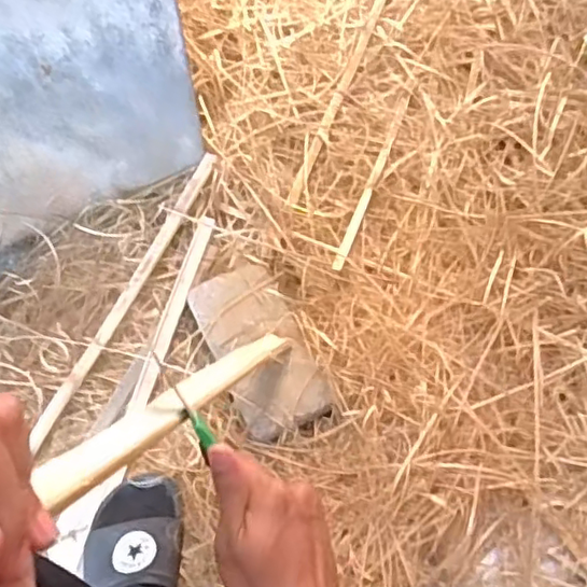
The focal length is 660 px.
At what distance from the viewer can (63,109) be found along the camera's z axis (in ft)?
2.474

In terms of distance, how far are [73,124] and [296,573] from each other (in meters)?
0.597

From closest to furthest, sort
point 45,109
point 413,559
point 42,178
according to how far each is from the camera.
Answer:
point 413,559, point 45,109, point 42,178

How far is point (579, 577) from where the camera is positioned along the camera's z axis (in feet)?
2.349

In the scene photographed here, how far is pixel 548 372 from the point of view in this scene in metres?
0.813

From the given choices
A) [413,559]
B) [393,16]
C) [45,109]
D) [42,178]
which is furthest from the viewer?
[393,16]

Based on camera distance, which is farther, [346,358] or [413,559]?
[346,358]

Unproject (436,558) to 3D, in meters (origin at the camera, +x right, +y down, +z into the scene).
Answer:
(0.149, 0.276, 0.689)

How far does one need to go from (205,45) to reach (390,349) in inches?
22.11

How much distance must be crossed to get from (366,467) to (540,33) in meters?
0.715

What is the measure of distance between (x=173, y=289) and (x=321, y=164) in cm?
27.8

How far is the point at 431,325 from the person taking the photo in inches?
32.60

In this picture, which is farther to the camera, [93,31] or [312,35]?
[312,35]

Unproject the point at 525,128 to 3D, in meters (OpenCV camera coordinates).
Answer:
(0.329, -0.234, 0.927)

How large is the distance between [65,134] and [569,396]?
0.687 meters

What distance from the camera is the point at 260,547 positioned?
15.47 inches

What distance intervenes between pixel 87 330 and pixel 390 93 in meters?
0.570

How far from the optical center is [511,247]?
0.862 metres

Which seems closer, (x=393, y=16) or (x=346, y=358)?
(x=346, y=358)

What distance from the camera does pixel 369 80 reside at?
1.015 meters

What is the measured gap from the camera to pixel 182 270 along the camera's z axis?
885 millimetres

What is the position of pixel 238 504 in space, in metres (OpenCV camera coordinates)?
(-0.033, 0.128, 0.401)

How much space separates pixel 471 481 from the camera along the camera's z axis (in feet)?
2.354
